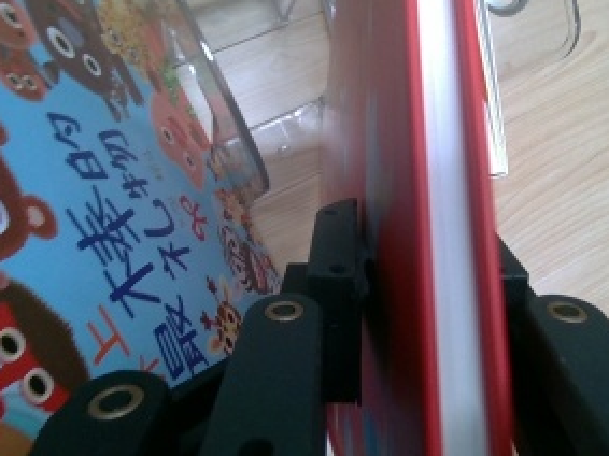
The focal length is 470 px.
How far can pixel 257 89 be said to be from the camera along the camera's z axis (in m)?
0.318

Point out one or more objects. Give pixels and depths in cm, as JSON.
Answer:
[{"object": "blue bear book", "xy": [24, 190], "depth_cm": 13.0}]

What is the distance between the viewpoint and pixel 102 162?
0.561 ft

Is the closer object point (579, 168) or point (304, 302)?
point (304, 302)

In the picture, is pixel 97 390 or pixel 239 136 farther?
pixel 239 136

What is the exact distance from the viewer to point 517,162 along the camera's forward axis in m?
0.362

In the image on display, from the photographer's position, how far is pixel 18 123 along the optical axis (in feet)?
0.457

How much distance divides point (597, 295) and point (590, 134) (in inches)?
5.47

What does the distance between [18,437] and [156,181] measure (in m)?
0.124

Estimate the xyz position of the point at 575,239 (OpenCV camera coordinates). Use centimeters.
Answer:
(22.9, 1.0, 37.4)

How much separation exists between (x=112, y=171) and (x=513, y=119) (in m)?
0.307

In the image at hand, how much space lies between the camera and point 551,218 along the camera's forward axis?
36.9 centimetres

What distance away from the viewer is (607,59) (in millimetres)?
383

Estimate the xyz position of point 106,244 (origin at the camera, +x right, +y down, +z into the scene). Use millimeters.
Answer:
(-62, 5, 153)

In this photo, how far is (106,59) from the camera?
212 mm

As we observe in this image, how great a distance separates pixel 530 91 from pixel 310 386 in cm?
38.0

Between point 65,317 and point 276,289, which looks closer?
point 65,317

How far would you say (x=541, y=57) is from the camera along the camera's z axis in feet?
0.752
